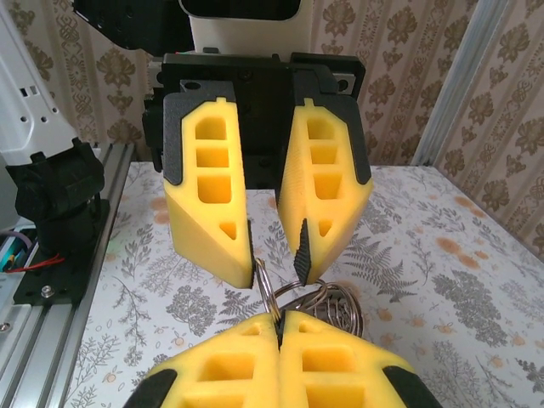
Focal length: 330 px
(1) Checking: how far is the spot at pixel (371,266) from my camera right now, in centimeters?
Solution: Maybe 50.3 centimeters.
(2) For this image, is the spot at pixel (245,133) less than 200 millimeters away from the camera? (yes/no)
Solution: yes
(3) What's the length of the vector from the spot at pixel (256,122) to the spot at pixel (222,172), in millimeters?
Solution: Estimated: 53 millimeters.
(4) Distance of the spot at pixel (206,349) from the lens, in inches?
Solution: Its depth is about 2.8 inches.
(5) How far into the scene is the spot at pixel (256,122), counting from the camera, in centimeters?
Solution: Looks like 15.3 centimeters.
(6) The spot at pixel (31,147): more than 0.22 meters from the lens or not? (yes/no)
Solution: yes
